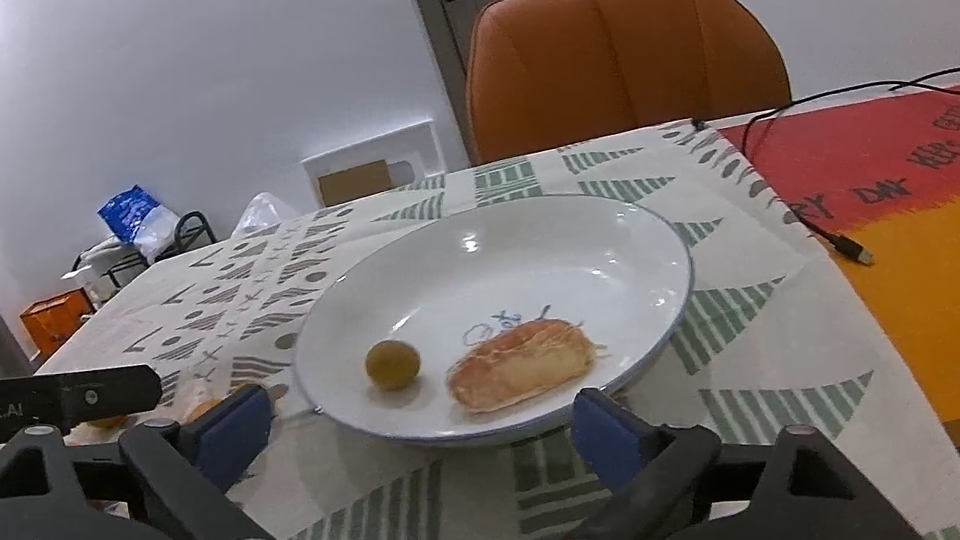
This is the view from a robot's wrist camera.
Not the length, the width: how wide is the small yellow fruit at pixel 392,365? It's about 28 mm across.
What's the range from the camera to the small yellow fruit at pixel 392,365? Depth: 282 mm.
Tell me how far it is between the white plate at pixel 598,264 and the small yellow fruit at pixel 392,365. Looks like 132 mm.
